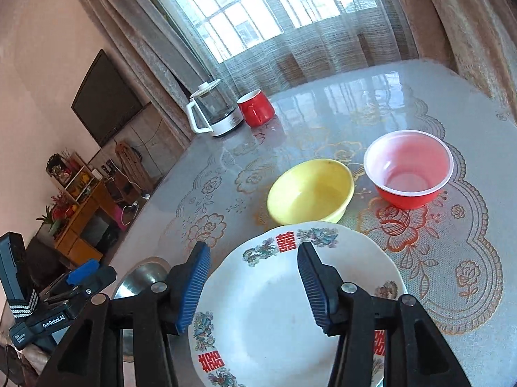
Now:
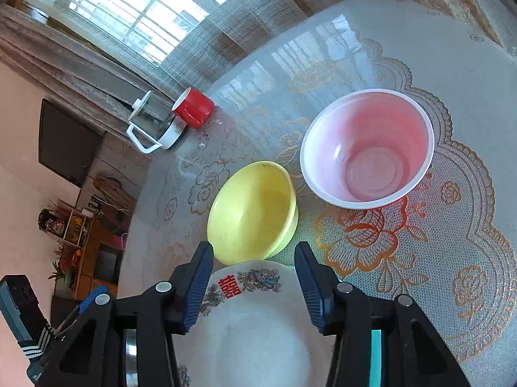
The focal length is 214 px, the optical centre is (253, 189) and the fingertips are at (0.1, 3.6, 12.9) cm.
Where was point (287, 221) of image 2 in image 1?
[342, 205]
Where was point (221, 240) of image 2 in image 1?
[279, 208]
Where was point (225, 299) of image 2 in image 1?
[278, 253]
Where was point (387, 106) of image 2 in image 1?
[426, 145]
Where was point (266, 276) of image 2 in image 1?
[325, 234]
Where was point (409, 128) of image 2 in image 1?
[437, 164]
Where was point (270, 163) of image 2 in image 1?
[336, 161]
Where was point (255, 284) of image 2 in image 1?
[312, 241]
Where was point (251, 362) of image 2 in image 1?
[284, 316]
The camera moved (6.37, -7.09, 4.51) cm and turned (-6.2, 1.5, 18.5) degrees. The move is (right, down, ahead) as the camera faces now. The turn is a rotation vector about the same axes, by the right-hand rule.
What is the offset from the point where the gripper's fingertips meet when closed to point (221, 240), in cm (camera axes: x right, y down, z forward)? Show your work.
In image 1: (279, 208)
Lens distortion: small
With the camera's turn undone = (279, 208) rotated by (6.2, -1.5, -18.5) degrees = (274, 177)
Shift in y = 177 - 240 = -63 px
Pixels from centre = 177 - 189 = -12 px
Depth = (focal length * move down - pixels from centre * move ahead) / shift = (214 * (-7.09) - (-12) * 4.51) / (-63) = (-1517.26 - (-54.12)) / (-63) = -1463.14 / (-63) = 23.2 cm
Right of the camera ≈ -3.6 cm
Down from the camera ≈ 5.7 cm
Offset = (right, down, depth) - fingertips = (-3.6, 5.7, 23.2) - (0.1, 3.6, 12.9) = (-3.7, 2.1, 10.3) cm
Between the fingers? no
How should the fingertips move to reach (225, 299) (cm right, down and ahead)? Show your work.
In image 1: (278, 253)
Lens distortion: too large to triangulate
Depth by eye ≈ 18.3 cm
Right of the camera ≈ -2.6 cm
Down from the camera ≈ 10.5 cm
Offset = (right, down, depth) - fingertips = (-2.6, 10.5, 18.3) - (0.1, 3.6, 12.9) = (-2.7, 6.9, 5.4) cm
Between the fingers? no
